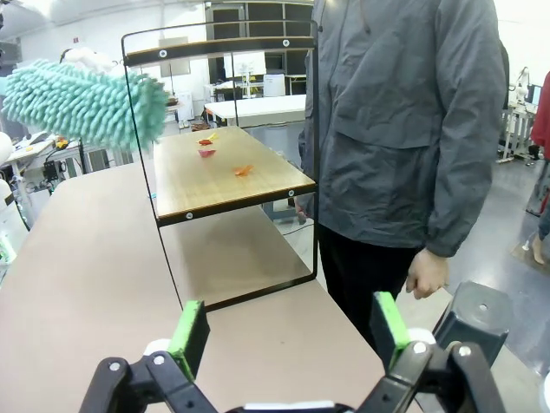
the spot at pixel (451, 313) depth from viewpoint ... 90 cm
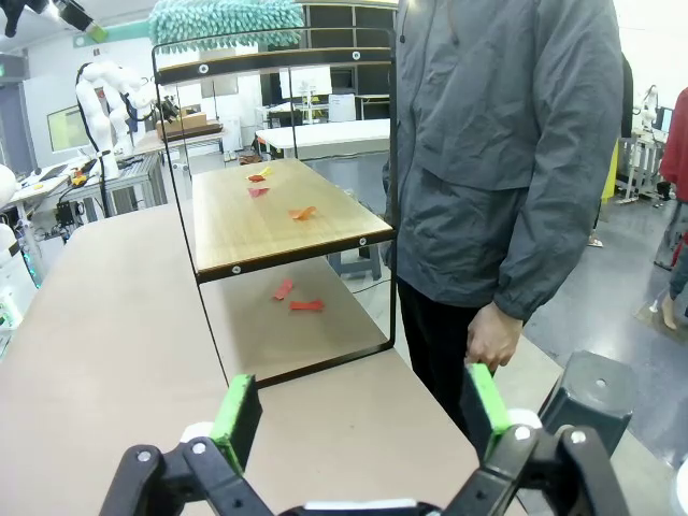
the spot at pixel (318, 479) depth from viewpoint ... 32 cm
